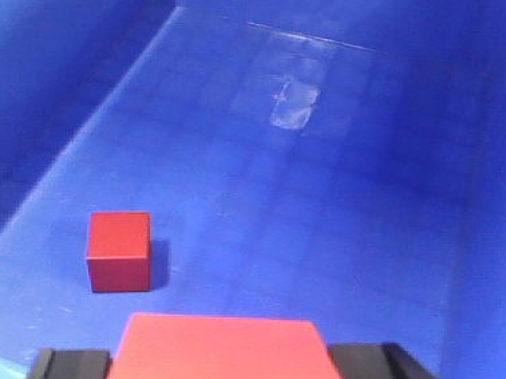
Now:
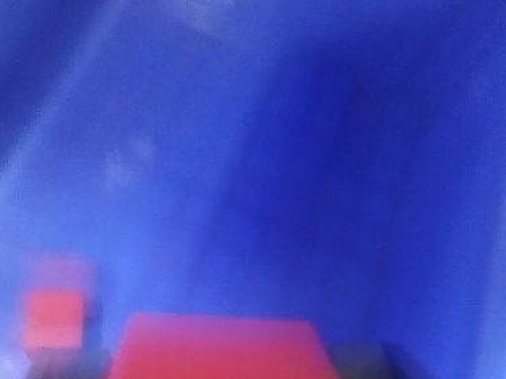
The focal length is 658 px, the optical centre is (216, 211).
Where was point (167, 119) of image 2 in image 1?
[229, 99]
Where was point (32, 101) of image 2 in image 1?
[100, 89]
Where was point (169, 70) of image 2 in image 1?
[228, 63]
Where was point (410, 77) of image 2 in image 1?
[470, 43]
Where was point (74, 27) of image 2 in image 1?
[138, 37]
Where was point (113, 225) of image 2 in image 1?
[178, 181]
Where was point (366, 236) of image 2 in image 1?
[448, 183]
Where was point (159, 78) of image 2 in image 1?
[219, 69]
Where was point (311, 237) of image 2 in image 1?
[387, 186]
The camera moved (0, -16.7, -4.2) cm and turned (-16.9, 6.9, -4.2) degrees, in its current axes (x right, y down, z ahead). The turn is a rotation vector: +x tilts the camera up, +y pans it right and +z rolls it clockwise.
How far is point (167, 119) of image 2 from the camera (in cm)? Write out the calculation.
Same point in image 1: (229, 99)
Lens distortion: small
Corrected for the turn = (229, 99) rotated by (16.9, -6.9, 4.2) degrees = (163, -121)
Disparity in y = -121 − 119 = -240 px
Pixels from centre = -121 − 211 = -332 px
Depth = (focal length × move down − pixels from centre × move ahead) ÷ disparity = (658 × (-16.7) − (-332) × (-4.2)) ÷ (-240) = (-10988.6 − 1394.4) ÷ (-240) = -12383 ÷ (-240) = 51.6 cm
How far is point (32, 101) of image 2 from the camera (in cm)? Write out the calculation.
Same point in image 1: (100, 89)
Lens distortion: small
Corrected for the turn = (100, 89) rotated by (16.9, -6.9, 4.2) degrees = (16, -151)
Disparity in y = -151 − 101 = -252 px
Pixels from centre = -151 − 211 = -362 px
Depth = (focal length × move down − pixels from centre × move ahead) ÷ disparity = (658 × (-16.7) − (-362) × (-4.2)) ÷ (-252) = (-10988.6 − 1520.4) ÷ (-252) = -12509 ÷ (-252) = 49.6 cm
